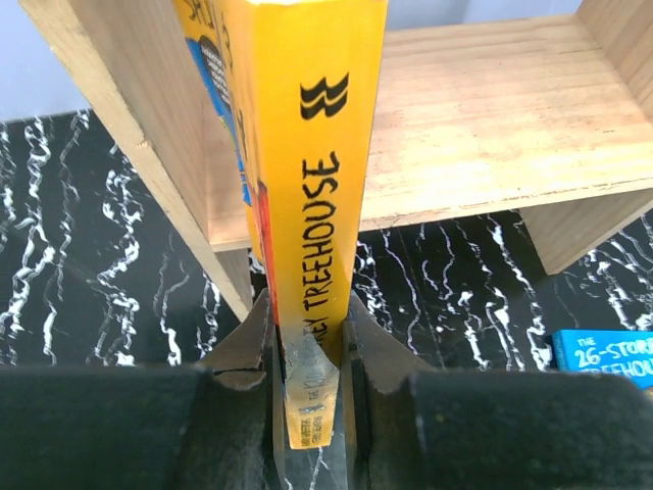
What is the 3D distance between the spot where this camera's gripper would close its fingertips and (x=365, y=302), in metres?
0.339

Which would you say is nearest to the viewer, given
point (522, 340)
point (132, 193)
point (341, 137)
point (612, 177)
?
point (341, 137)

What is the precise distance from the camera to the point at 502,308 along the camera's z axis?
480 mm

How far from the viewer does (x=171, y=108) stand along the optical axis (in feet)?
0.794

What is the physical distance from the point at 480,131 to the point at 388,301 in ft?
0.761

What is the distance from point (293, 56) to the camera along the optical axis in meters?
0.056

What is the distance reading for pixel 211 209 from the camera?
28.7 centimetres

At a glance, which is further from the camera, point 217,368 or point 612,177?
point 612,177

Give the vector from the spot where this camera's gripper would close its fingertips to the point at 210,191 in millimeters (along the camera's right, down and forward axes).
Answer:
(-85, -62, 145)

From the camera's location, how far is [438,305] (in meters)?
0.481

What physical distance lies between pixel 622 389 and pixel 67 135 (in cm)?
71.6

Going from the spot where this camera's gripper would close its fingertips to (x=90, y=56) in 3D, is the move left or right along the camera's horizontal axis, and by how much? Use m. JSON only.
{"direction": "left", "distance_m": 0.089}

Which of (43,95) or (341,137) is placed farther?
(43,95)

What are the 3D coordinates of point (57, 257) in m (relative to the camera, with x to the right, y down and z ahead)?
(-0.345, 0.012, 0.503)

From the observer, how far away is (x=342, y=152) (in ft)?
0.234

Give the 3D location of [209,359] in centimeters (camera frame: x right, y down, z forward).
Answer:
(-2.5, 2.4, 8.5)

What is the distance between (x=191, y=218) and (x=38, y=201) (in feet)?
1.426

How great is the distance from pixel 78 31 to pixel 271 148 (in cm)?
12.7

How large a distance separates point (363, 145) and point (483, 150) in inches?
10.85

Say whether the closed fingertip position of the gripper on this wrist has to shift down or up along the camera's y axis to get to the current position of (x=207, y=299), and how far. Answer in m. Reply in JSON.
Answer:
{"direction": "down", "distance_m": 0.042}

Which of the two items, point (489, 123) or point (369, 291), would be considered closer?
point (489, 123)

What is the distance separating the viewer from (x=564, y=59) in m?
0.361

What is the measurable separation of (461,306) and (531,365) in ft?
0.327

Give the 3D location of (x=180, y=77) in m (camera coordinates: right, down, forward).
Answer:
(-0.102, -0.118, 0.272)

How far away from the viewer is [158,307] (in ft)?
1.561

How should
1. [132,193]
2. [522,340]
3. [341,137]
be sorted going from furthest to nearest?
1. [132,193]
2. [522,340]
3. [341,137]

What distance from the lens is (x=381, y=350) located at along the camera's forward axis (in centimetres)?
9.0
